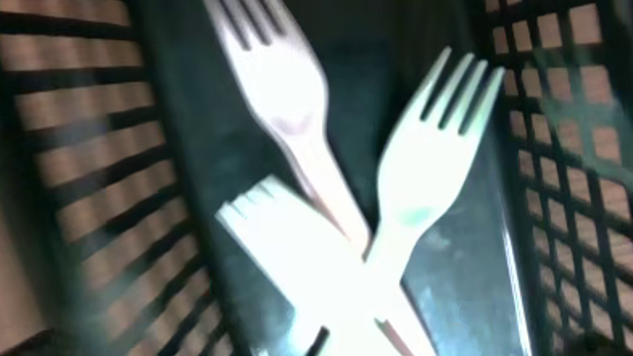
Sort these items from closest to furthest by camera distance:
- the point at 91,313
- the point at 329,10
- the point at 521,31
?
1. the point at 91,313
2. the point at 521,31
3. the point at 329,10

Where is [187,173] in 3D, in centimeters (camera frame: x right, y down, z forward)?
(-4.5, -0.2, 18.5)

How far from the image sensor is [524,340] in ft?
0.619

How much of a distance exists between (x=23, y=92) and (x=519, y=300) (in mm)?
167

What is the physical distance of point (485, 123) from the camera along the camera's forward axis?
17.4cm

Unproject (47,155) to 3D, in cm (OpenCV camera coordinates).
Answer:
(-6.1, -0.5, 11.9)

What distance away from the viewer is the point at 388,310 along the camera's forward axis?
0.186 m

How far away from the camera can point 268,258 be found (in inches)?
7.15

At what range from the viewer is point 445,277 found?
0.184 metres

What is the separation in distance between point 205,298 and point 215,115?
64 millimetres

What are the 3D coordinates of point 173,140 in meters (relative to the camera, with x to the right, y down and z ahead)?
(-0.050, -0.013, 0.183)

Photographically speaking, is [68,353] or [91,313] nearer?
[68,353]

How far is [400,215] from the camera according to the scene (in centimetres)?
17.7

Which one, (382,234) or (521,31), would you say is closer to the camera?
(521,31)

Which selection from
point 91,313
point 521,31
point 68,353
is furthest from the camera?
point 521,31

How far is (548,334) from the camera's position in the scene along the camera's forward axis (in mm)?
183

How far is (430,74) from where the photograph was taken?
16.7 centimetres

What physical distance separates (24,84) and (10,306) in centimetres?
11.9

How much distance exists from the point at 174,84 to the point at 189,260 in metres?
0.060

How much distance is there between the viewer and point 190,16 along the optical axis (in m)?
0.174

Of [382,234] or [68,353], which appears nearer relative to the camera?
[68,353]

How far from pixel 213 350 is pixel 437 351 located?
8.0 centimetres
